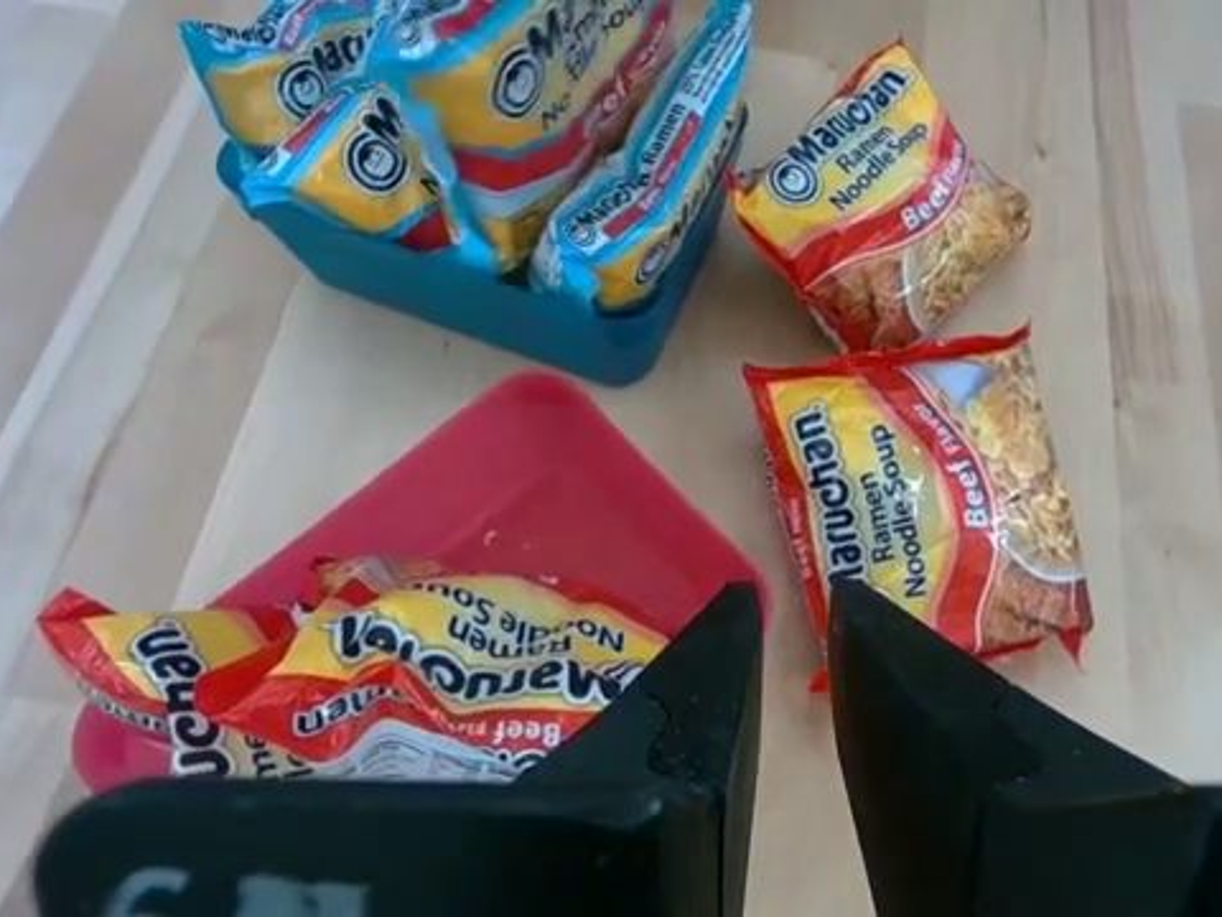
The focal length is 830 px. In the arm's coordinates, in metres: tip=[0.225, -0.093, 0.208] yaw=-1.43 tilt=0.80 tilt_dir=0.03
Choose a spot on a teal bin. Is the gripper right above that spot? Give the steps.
Teal bin: pixel (632, 334)
Going straight down, the gripper lands at: (679, 771)
Offset right in the picture ≈ -0.024 m
Offset up in the picture ≈ 0.157 m
Picture right, in the arm's axes = (cos(yaw), sin(yaw)) = (cos(-1.43), sin(-1.43)) = (0.140, -0.990)
Picture up, in the arm's axes = (-sin(yaw), cos(yaw)) = (0.990, 0.140)
Move = offset right × picture right + offset up × picture up = -0.024 × (0.140, -0.990) + 0.157 × (0.990, 0.140) = (0.152, 0.046) m
Goal = tip + move = (0.225, -0.093) + (0.152, 0.046) = (0.377, -0.047) m
Length of the move = √(0.152² + 0.046²) = 0.159 m
Lined up (within 0.02 m)? 0.159 ≥ 0.02, so no
